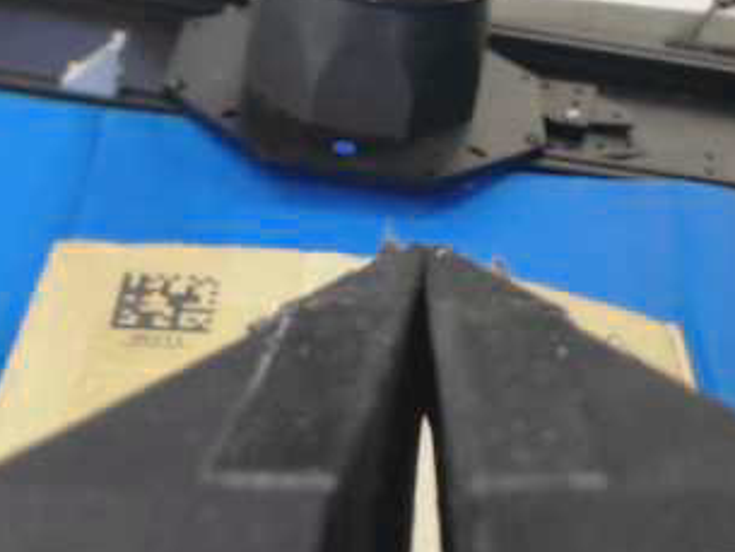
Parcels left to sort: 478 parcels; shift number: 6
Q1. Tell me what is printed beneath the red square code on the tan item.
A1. The code is black, not red; small blurry characters are beneath it.

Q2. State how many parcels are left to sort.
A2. 478 parcels

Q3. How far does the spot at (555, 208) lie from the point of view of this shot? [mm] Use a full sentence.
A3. Along the camera's viewing axis, the spot at (555, 208) is 807 millimetres out.

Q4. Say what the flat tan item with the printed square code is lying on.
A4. A bright blue surface

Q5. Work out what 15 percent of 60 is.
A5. Fifteen percent of 60 is 9.

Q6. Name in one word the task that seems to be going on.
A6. Grasping

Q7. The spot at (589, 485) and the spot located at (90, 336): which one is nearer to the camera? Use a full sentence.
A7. Of the spot at (589, 485) and the spot located at (90, 336), nearest the camera position is the spot at (589, 485).

